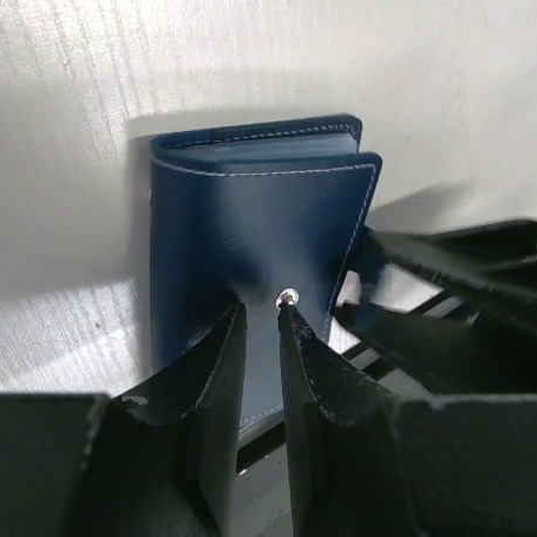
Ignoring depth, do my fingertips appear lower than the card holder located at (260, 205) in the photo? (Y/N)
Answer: Y
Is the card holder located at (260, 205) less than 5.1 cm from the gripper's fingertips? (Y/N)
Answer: Y
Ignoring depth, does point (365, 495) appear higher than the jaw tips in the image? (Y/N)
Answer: N
